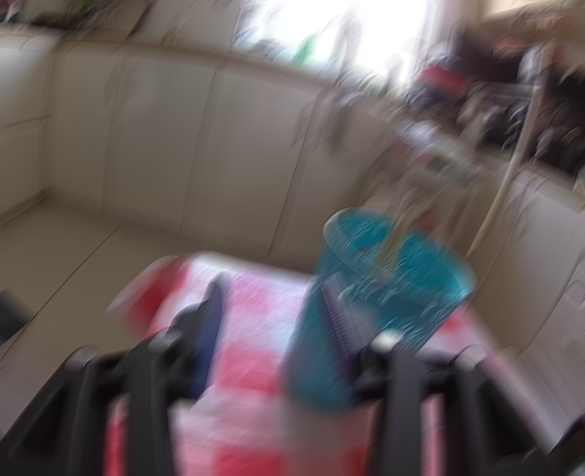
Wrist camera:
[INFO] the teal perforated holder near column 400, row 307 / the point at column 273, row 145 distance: 92.0 cm.
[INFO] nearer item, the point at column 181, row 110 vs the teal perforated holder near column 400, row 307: The teal perforated holder near column 400, row 307.
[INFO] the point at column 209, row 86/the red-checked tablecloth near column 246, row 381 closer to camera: The red-checked tablecloth near column 246, row 381.
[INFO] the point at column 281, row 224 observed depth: 114.5 cm.
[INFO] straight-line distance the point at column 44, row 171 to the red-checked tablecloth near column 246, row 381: 135.7 cm.
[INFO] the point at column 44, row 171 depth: 93.7 cm.
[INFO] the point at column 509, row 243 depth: 83.2 cm.
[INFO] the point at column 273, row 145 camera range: 99.9 cm.
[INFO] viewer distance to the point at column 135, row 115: 90.0 cm.
